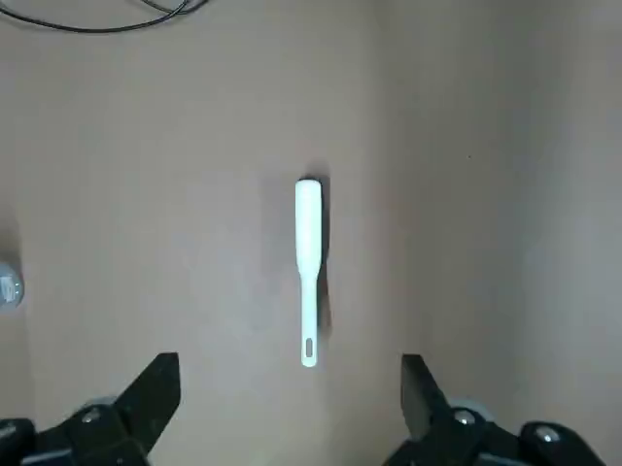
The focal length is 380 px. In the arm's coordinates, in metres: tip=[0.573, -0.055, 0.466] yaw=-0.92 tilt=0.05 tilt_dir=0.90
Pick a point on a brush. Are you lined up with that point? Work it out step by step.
Brush: pixel (308, 267)
Spot straight below the gripper: (315, 250)
Offset right in the picture ≈ -0.011 m
Offset up in the picture ≈ -0.026 m
Picture right, in the arm's axes = (cos(yaw), sin(yaw)) = (cos(-0.92), sin(-0.92)) = (0.606, -0.796)
Picture up, in the arm's axes = (-sin(yaw), cos(yaw)) = (0.796, 0.606)
Move = offset right × picture right + offset up × picture up = -0.011 × (0.606, -0.796) + (-0.026) × (0.796, 0.606) = (-0.027, -0.007) m
Goal = tip + move = (0.573, -0.055) + (-0.027, -0.007) = (0.546, -0.062) m
Distance to move = √((-0.027)² + (-0.007)²) = 0.028 m
Lined up (within 0.02 m)? 0.028 ≥ 0.02, so no
